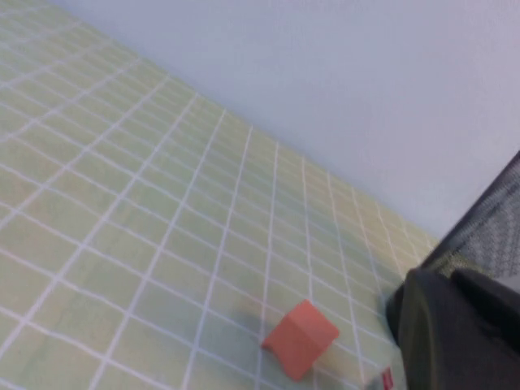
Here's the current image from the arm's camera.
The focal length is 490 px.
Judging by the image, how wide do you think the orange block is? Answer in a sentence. The estimated width of the orange block is 4.7 centimetres.
